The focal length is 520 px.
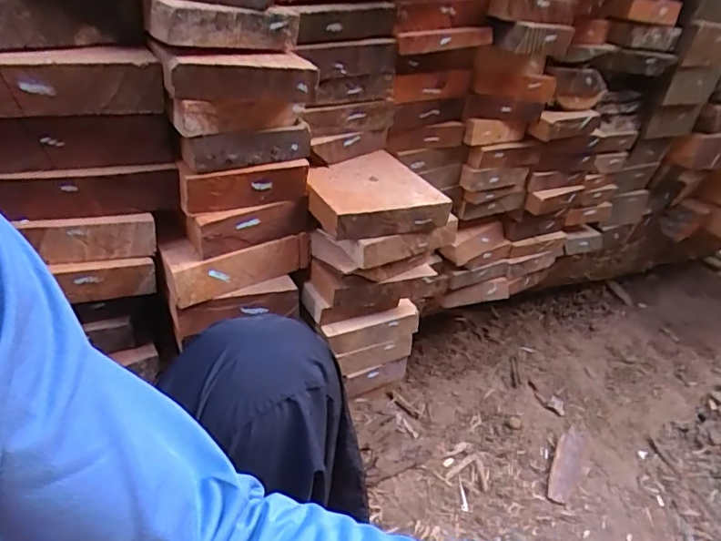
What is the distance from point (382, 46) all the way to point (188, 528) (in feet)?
1.515

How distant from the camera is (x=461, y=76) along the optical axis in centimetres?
62.4

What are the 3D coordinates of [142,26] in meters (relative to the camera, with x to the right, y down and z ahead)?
(-0.190, -0.212, 0.456)

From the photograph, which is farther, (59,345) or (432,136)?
(432,136)

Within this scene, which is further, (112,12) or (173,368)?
(112,12)

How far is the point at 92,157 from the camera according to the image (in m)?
0.443

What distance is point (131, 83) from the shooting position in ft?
1.345

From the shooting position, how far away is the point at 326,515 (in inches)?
11.94

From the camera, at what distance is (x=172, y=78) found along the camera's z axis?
41.1 centimetres

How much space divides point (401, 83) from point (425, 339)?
60.6cm

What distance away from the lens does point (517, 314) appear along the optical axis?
116.8 cm

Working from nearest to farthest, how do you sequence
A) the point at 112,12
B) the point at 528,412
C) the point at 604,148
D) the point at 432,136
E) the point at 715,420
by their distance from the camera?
1. the point at 112,12
2. the point at 432,136
3. the point at 604,148
4. the point at 528,412
5. the point at 715,420

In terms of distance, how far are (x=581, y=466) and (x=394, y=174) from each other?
65.9 cm

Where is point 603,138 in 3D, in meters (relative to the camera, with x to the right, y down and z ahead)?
(0.380, -0.206, 0.819)

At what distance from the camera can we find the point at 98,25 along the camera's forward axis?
1.416ft

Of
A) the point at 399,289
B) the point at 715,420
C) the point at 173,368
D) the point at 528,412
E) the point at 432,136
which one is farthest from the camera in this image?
the point at 715,420

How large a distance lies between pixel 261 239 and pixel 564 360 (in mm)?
800

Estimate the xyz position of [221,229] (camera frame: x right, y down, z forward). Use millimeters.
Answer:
(-132, -38, 497)

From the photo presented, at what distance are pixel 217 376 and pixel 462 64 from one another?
1.522 ft

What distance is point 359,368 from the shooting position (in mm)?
609

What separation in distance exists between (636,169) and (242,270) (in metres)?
0.798

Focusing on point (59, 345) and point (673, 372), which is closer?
point (59, 345)

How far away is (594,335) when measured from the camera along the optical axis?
1.164m
